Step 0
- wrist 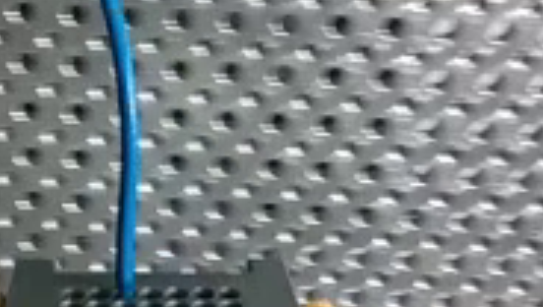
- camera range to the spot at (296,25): 34.5 cm
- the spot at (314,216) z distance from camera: 38.1 cm
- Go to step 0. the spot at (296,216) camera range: 37.7 cm
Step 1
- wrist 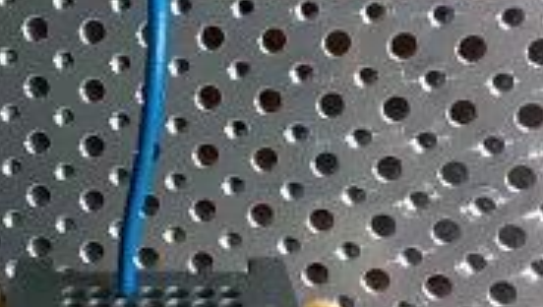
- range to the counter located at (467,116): 29.7 cm
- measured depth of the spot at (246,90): 29.6 cm
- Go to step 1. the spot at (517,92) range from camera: 29.0 cm
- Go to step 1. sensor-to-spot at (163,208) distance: 30.9 cm
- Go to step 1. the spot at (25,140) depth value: 30.6 cm
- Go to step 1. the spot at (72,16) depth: 29.3 cm
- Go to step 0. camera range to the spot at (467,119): 36.7 cm
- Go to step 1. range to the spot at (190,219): 30.9 cm
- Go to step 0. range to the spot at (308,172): 37.0 cm
